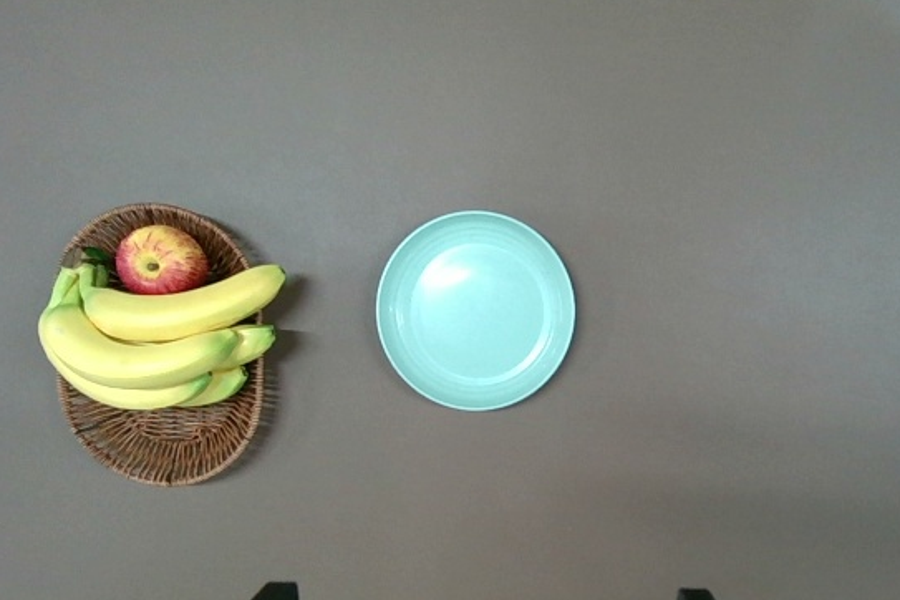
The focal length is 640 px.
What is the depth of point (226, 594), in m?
0.70
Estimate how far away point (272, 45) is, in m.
0.64
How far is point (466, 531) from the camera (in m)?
0.70
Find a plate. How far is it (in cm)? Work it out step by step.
Pixel: (474, 295)
Opposite edges: (475, 211), (475, 410)
Apparent span = 410 - 211 = 199 px
True span ~ 20.0 cm
Distance from the camera = focal length * true span / apparent span = 640 * 20.0 / 199 = 64.3 cm
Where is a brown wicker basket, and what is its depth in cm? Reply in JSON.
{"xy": [171, 445], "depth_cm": 67.3}
